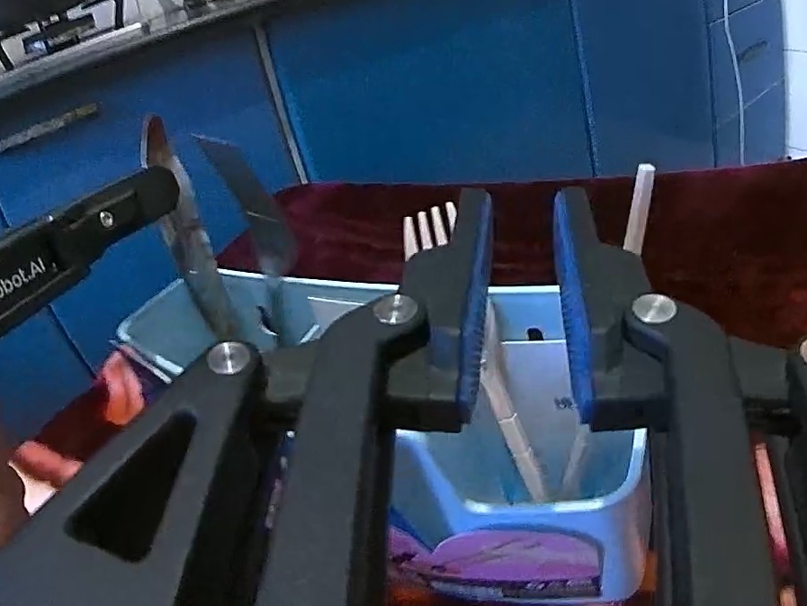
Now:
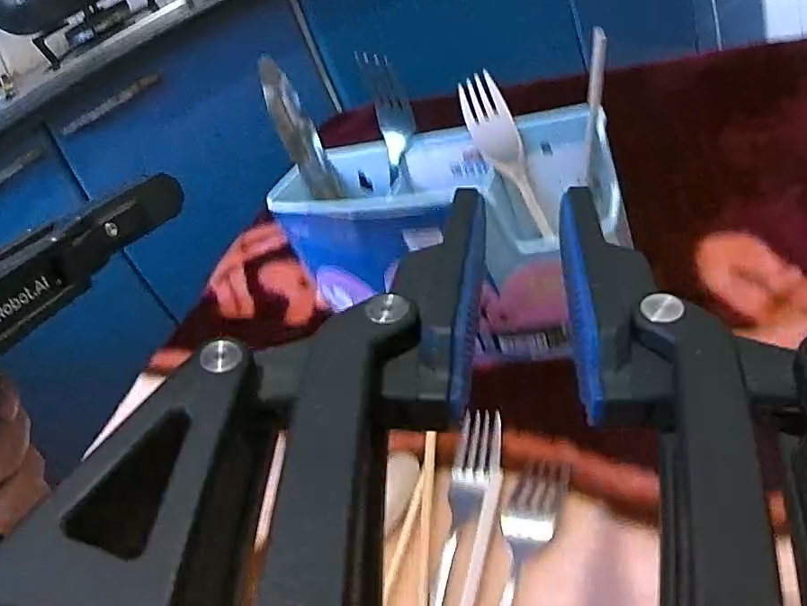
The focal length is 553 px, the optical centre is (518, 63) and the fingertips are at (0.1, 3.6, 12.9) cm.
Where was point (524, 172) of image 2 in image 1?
[497, 370]
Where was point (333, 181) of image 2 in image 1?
[222, 308]
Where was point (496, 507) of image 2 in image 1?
out of view
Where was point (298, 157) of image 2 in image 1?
[183, 270]
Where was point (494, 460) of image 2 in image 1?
out of view
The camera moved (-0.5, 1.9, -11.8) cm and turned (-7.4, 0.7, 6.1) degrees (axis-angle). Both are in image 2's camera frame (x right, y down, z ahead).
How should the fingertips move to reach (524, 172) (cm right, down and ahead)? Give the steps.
In image 1: (497, 370)
Lens distortion: too large to triangulate
Estimated depth ≈ 29.6 cm
Right of the camera = (x - centre x) * depth / focal length = (524 - 518) * 29.6 / 553 = 0.3 cm
Down from the camera = (y - centre y) * depth / focal length = (172 - 63) * 29.6 / 553 = 5.8 cm
Offset = (right, down, depth) - fingertips = (0.3, 5.8, 29.6) - (0.1, 3.6, 12.9) = (0.2, 2.2, 16.7) cm
Would closing now pinch that exact spot? no
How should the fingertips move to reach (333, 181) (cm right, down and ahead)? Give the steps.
In image 1: (222, 308)
Lens distortion: too large to triangulate
Estimated depth ≈ 32.6 cm
Right of the camera ≈ -11.6 cm
Down from the camera ≈ 7.3 cm
Offset = (right, down, depth) - fingertips = (-11.6, 7.3, 32.6) - (0.1, 3.6, 12.9) = (-11.7, 3.7, 19.7) cm
Would closing now pinch that exact spot? no
